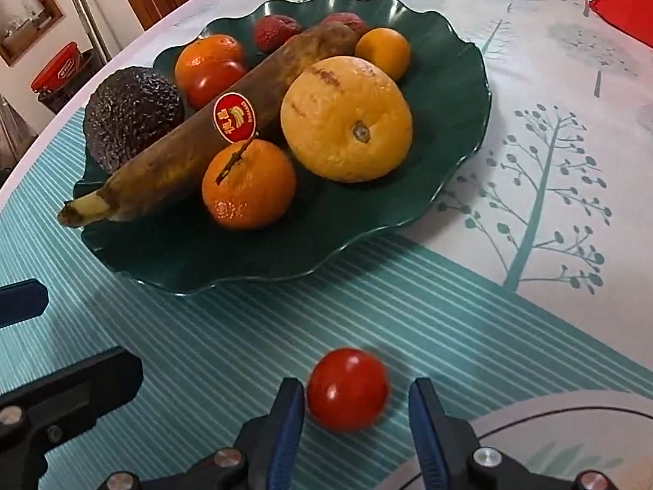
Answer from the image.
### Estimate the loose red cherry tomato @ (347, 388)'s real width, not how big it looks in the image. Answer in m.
0.03 m

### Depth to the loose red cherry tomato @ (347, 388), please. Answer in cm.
11 cm

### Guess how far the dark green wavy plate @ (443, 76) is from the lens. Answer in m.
0.17 m

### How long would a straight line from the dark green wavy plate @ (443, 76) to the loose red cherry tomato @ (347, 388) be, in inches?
6 in

